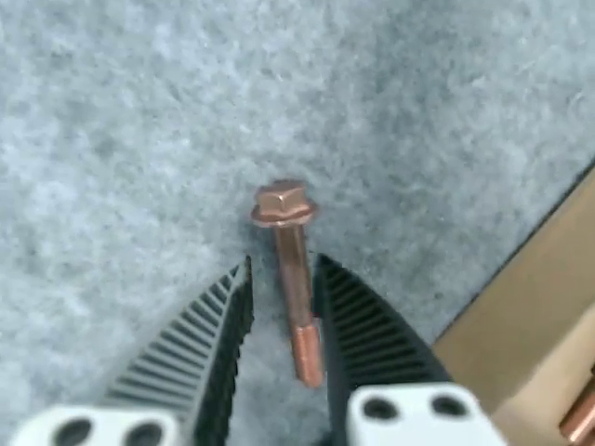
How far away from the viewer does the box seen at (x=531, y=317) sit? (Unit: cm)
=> 14.0 centimeters
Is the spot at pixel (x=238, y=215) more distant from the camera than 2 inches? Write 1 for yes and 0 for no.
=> 1
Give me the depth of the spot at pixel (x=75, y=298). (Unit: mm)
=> 133 millimeters
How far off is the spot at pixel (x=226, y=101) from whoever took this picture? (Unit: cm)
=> 13.0 centimeters
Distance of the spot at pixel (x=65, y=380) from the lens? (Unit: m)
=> 0.137 meters
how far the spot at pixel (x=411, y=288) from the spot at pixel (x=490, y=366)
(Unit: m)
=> 0.036 meters
